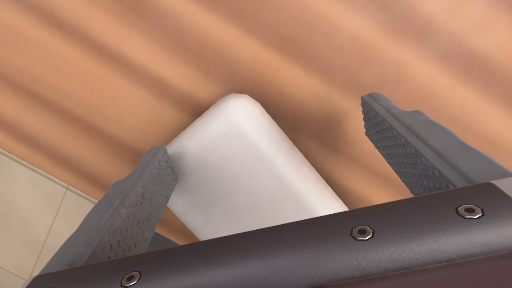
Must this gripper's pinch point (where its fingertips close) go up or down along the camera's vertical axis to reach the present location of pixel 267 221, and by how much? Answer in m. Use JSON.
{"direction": "down", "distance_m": 0.049}

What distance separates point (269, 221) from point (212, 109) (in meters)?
0.08

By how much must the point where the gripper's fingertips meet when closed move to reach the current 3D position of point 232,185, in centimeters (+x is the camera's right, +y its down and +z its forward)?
(-1.9, 2.7, 0.9)

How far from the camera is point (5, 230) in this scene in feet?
3.87

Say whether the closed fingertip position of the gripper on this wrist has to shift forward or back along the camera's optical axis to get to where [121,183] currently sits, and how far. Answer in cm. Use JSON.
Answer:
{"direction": "back", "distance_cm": 3.6}

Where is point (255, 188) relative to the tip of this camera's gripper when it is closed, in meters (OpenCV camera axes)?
(-0.005, 0.028, 0.008)

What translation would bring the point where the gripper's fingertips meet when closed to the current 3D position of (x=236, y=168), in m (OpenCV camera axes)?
(-0.016, 0.016, 0.005)

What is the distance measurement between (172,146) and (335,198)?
10.5cm

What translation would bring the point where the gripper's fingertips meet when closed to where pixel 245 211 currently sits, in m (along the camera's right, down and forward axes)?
(-0.011, 0.043, 0.013)

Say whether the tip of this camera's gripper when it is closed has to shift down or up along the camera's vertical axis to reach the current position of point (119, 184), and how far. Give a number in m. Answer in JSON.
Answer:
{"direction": "down", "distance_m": 0.021}

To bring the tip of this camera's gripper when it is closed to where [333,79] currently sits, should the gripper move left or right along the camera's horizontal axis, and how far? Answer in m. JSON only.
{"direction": "right", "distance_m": 0.043}

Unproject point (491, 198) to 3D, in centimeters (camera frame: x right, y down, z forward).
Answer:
(4.7, 1.1, 6.5)

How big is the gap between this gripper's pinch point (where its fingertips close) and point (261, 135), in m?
0.003

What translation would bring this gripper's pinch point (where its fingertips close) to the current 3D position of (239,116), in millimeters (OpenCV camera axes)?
(-14, -13, -2)

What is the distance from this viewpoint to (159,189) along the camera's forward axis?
6.58 inches

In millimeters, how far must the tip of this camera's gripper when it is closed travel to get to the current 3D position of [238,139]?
15

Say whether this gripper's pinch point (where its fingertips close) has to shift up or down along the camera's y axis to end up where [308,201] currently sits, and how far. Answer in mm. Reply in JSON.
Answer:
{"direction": "down", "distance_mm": 36}

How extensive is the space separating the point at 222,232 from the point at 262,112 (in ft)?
0.26

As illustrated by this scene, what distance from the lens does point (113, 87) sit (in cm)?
21.9

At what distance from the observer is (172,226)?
0.25 metres
